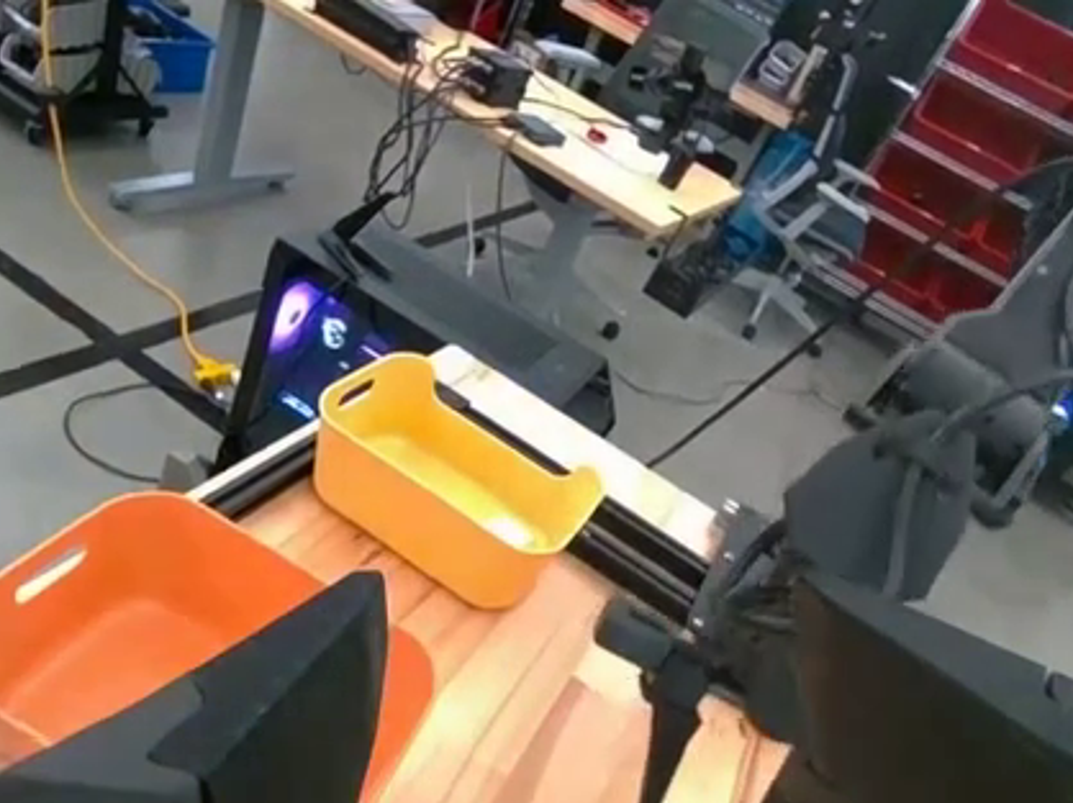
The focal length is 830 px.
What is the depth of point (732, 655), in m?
0.395
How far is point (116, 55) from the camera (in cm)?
263.6
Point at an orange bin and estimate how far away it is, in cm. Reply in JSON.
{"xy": [150, 586], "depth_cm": 48.0}
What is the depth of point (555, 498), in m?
0.661
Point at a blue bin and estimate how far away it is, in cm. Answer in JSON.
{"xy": [180, 52], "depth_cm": 311.3}
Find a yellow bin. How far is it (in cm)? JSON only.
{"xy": [401, 496], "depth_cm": 56.8}
